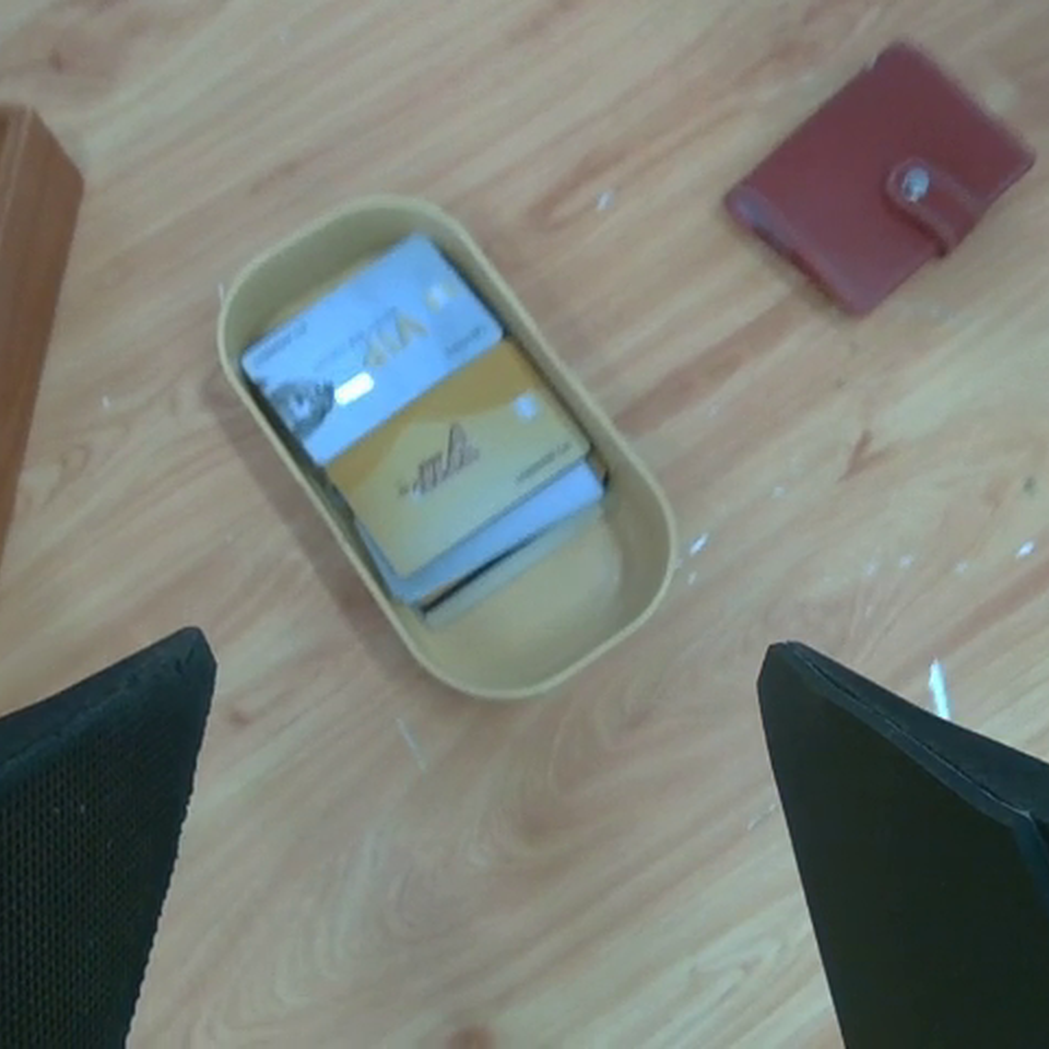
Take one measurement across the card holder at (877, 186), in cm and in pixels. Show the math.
Real span ≈ 7.9 cm
Edges: (813, 115), (950, 252)
Apparent span = √((950 - 813)² + (252 - 115)²) = 194 px
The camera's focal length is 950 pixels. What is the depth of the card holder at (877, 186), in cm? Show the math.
Depth = focal length × real span / apparent span = 950 × 7.9 / 194 = 38.7 cm
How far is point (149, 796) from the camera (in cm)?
12.1
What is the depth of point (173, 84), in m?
0.415
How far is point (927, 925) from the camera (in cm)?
9.1
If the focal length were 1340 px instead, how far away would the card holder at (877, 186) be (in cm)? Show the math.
Depth = focal length × real span / apparent span = 1340 × 7.9 / 194 = 54.6 cm
